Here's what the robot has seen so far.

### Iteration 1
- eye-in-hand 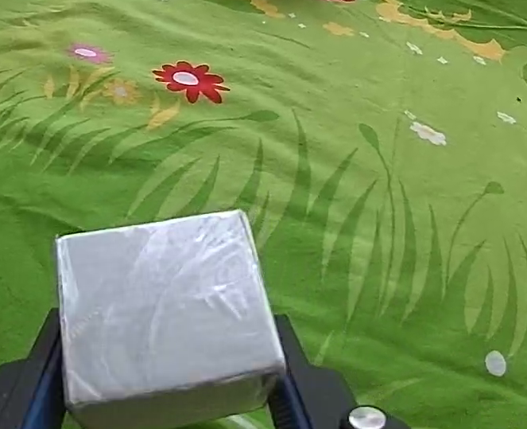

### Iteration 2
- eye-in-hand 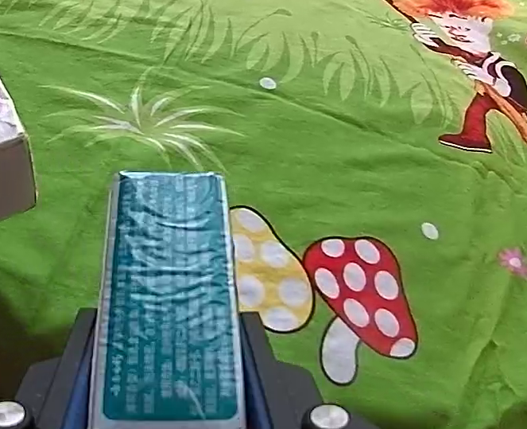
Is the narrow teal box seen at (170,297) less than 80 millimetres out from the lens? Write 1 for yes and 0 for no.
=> 0
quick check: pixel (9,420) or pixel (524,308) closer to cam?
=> Pixel (9,420).
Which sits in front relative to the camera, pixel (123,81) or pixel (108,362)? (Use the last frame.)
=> Pixel (108,362).
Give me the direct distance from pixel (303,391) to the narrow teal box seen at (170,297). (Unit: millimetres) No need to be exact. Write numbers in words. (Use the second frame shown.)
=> Thirty-four millimetres.
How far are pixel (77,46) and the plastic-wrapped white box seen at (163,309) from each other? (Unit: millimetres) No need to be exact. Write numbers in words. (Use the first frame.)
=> Two hundred one millimetres.
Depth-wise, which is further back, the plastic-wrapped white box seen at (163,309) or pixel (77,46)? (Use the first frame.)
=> Pixel (77,46).
